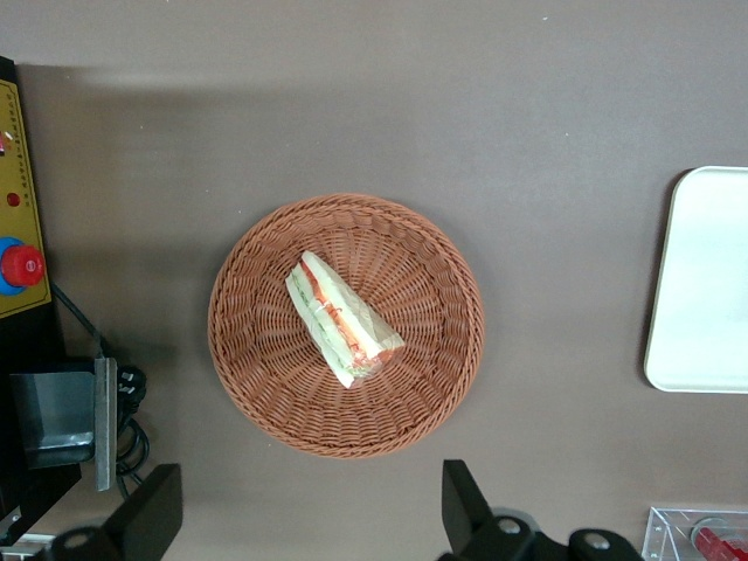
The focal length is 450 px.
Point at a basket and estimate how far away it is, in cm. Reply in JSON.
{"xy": [263, 386], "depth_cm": 52.1}
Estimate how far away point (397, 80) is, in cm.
48.1
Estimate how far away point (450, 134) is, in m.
0.493
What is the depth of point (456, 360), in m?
0.504
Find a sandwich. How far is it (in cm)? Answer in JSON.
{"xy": [344, 321], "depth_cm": 43.0}
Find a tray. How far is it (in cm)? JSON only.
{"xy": [701, 281], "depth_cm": 52.6}
